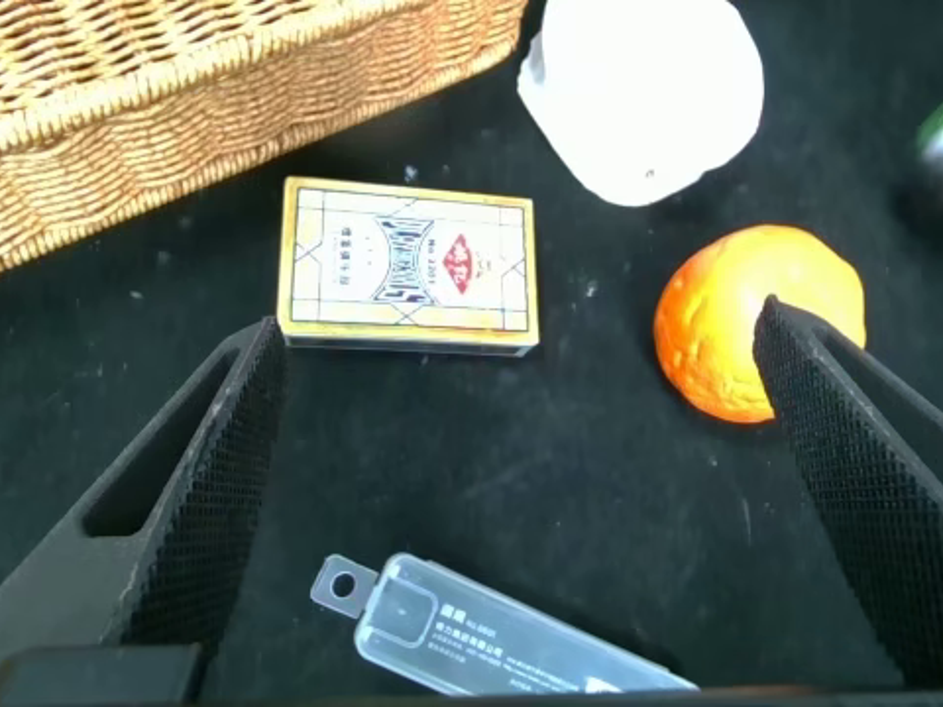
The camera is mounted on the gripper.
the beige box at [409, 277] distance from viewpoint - 23.5 cm
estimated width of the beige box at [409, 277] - 6.2 cm
